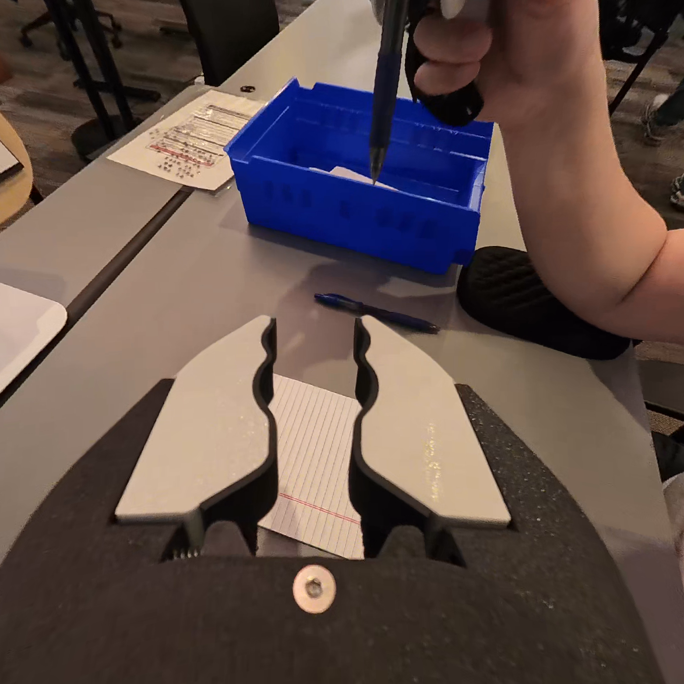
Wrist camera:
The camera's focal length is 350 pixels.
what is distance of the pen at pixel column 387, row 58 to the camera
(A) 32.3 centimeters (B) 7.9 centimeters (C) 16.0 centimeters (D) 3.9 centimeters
C

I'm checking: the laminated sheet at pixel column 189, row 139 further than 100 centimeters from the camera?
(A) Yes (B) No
B

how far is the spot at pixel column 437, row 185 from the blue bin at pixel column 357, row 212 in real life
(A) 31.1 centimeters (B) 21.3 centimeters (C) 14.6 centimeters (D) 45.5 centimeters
B

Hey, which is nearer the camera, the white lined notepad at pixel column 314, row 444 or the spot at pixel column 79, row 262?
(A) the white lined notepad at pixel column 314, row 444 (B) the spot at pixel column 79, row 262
A

